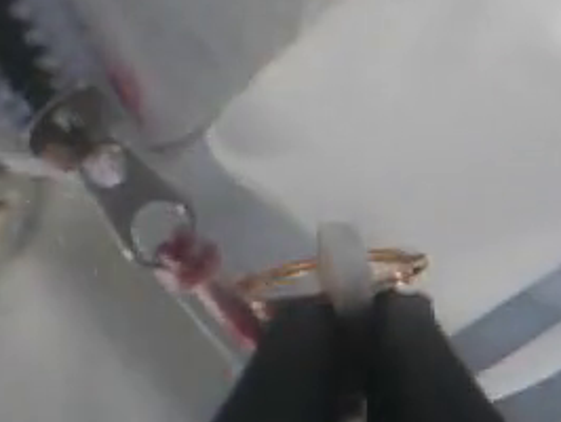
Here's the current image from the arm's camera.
Q1. Which is the more distant of pixel (498, 363) and pixel (26, 231)?
A1. Pixel (498, 363), it's more distant.

Q2. how far behind pixel (416, 344), depth-wise, is pixel (91, 279)?
A2. Pixel (91, 279) is farther by 14.4 centimetres.

Q3. Work out how far pixel (340, 302) is from the camera's viewpoint.
A3. 11.7 centimetres, roughly.

